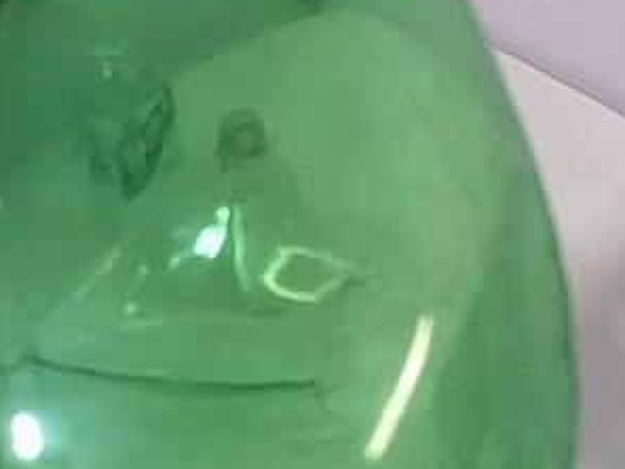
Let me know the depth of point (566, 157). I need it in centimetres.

It's about 61.3 centimetres away.

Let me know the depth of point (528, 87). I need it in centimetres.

It's about 69.1 centimetres away.

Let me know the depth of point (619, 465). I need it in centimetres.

It's about 41.1 centimetres away.

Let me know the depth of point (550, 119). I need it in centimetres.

It's about 65.2 centimetres away.

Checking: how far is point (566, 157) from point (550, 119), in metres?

About 0.056 metres, straight-line.

